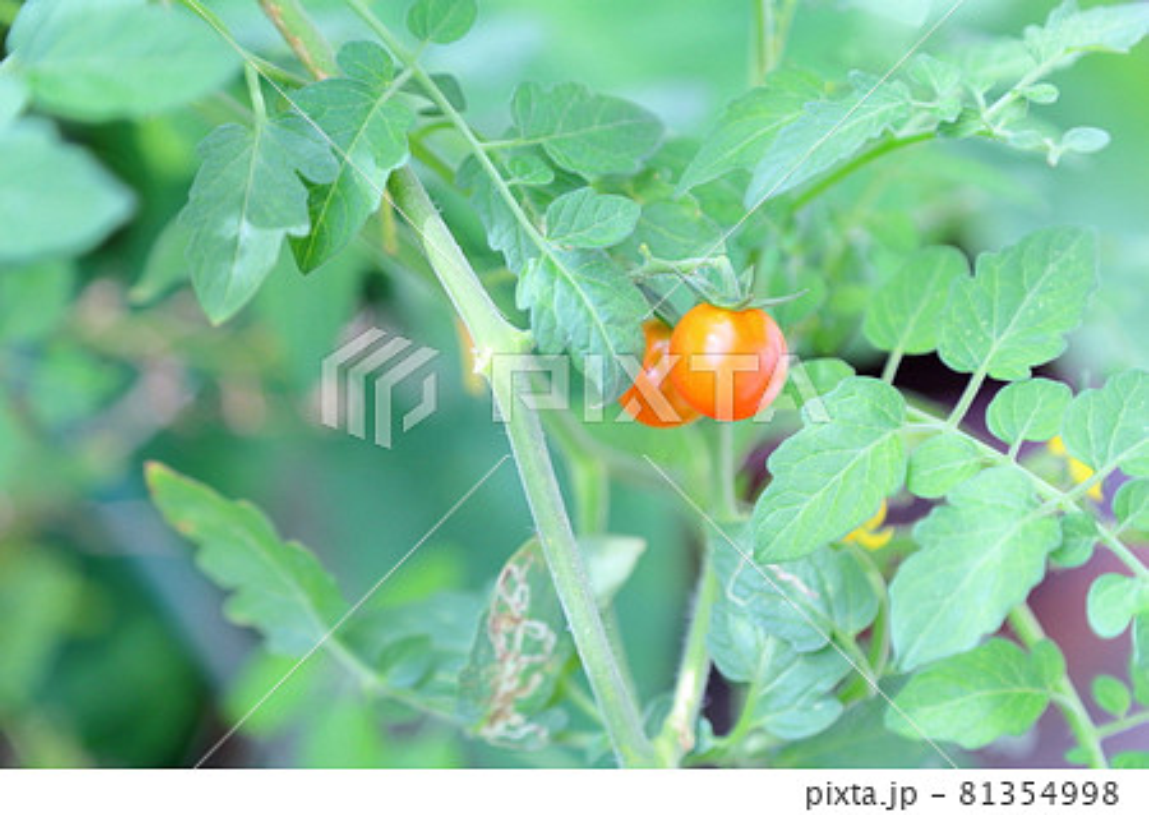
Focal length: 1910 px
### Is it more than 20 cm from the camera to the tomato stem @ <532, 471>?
yes

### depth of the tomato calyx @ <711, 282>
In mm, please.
approximately 414 mm

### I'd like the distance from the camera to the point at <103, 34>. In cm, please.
approximately 39.4 cm

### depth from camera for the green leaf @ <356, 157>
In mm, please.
approximately 403 mm

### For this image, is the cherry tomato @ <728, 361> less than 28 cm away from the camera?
no

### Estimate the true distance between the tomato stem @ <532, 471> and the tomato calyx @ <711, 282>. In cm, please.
approximately 5.6 cm

